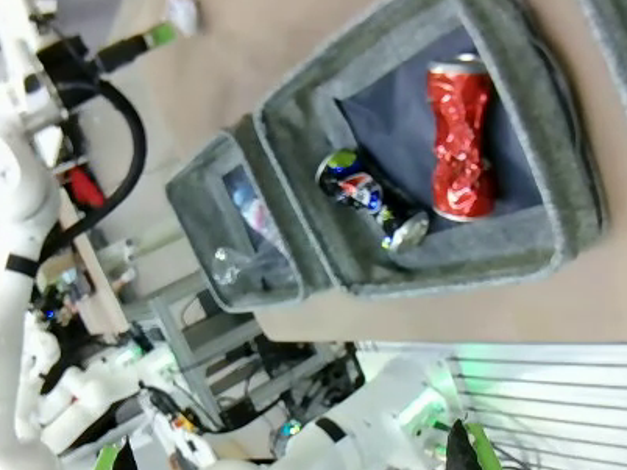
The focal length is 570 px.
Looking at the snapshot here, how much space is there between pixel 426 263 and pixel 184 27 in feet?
1.504

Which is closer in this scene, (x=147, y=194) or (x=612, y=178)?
(x=612, y=178)

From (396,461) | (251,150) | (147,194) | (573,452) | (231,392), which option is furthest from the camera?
(147,194)

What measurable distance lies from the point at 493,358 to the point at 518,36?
1.703ft

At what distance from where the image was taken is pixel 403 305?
64.6 cm

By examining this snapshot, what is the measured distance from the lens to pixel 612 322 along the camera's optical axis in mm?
418

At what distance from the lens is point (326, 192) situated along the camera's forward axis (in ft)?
1.911

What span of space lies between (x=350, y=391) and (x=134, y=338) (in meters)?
1.109

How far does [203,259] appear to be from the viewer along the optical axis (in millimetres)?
870

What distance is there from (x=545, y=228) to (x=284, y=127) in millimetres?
278

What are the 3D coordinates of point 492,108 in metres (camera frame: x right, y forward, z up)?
(0.142, 0.434, 0.102)

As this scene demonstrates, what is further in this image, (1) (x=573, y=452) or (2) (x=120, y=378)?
(2) (x=120, y=378)

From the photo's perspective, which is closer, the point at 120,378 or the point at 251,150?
the point at 251,150

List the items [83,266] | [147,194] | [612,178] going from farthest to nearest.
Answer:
1. [147,194]
2. [83,266]
3. [612,178]

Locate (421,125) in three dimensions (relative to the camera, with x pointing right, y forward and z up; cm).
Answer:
(9.8, 50.6, 10.0)

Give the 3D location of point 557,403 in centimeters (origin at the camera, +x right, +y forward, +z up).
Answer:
(32.5, 68.1, -21.3)

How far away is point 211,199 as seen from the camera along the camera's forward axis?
2.906ft

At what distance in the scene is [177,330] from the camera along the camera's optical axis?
83.59 inches

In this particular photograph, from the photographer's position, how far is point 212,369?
2.481 m

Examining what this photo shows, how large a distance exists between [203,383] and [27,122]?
1.688 metres

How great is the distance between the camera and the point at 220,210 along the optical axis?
2.915 ft

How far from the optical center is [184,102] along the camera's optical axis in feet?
2.889

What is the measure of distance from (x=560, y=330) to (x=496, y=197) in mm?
129
